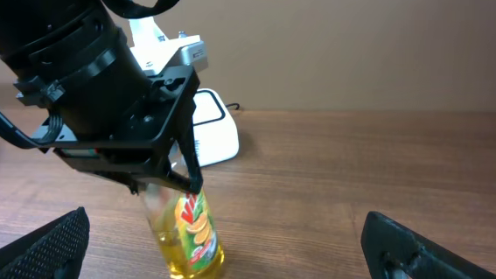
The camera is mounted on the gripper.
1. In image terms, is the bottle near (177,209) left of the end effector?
Yes
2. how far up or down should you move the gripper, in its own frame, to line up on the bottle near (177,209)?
Down 0.090 m
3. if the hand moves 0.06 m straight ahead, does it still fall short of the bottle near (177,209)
Yes
